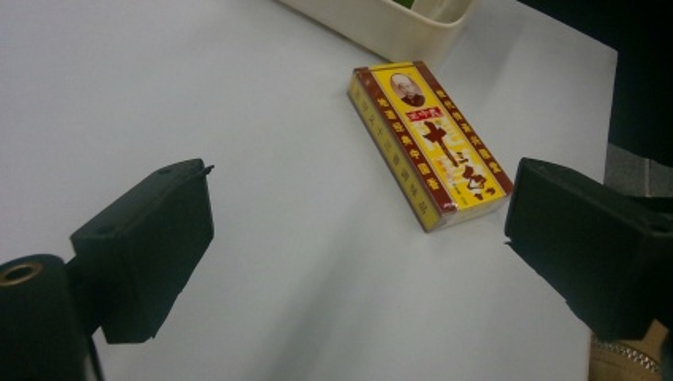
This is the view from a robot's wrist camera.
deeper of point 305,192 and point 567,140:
point 567,140
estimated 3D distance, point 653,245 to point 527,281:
6.2 inches
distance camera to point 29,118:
7.5 inches
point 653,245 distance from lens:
2.4 inches
